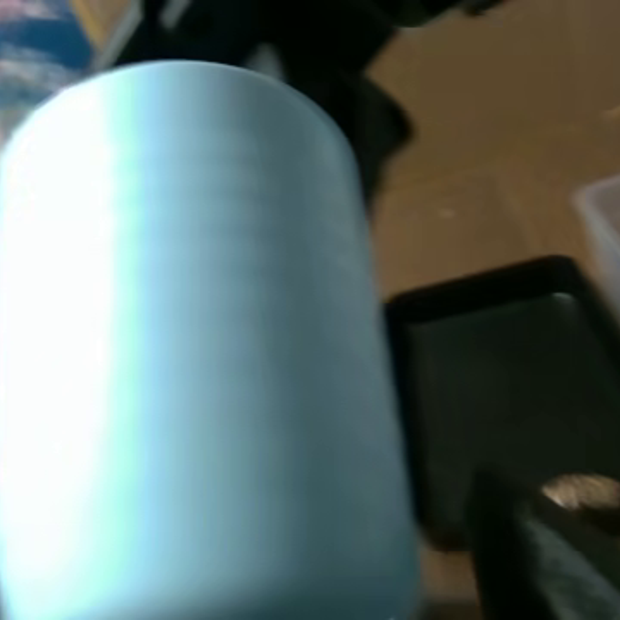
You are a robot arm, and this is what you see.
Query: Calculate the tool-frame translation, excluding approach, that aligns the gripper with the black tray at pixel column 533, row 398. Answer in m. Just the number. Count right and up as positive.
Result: (0.231, -0.188)
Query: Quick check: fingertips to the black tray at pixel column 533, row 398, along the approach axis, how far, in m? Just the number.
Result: 0.316
